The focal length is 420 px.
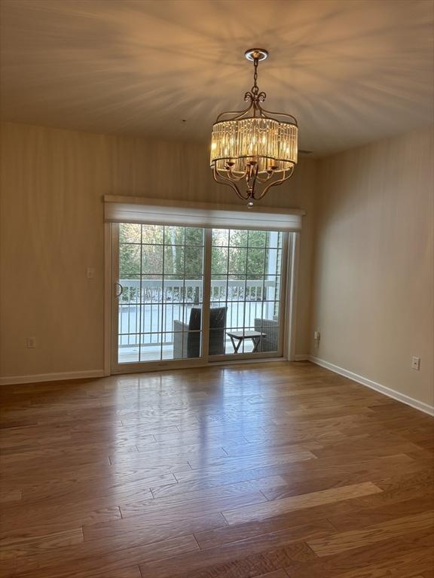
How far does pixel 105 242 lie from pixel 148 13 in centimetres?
273

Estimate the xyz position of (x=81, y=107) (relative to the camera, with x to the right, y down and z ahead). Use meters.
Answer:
(-1.15, -1.55, 3.58)

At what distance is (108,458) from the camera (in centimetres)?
287

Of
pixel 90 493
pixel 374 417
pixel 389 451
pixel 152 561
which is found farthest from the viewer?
pixel 374 417

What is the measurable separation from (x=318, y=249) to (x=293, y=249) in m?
0.32

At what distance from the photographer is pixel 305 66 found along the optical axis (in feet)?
8.80

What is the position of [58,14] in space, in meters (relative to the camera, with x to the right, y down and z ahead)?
(-0.81, -1.40, 2.14)

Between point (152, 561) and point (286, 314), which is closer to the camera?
point (152, 561)

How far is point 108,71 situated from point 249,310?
332 cm

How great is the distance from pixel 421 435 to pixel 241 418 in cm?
146

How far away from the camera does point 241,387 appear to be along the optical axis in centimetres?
445

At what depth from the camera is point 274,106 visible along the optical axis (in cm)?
346

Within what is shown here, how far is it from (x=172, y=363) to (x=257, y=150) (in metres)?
3.19

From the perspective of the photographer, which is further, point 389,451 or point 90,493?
point 389,451

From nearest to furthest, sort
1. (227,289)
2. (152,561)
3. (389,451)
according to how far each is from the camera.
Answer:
(152,561), (389,451), (227,289)

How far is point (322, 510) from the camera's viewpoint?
2.38 m

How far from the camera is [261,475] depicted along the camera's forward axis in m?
2.72

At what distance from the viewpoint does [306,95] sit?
3.18 meters

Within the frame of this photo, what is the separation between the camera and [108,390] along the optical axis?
421 cm

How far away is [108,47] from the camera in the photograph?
2.49m

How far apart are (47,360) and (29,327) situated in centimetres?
40

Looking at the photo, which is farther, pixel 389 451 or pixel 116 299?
pixel 116 299

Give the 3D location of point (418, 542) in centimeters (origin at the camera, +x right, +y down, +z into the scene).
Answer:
(103, 130, 215)
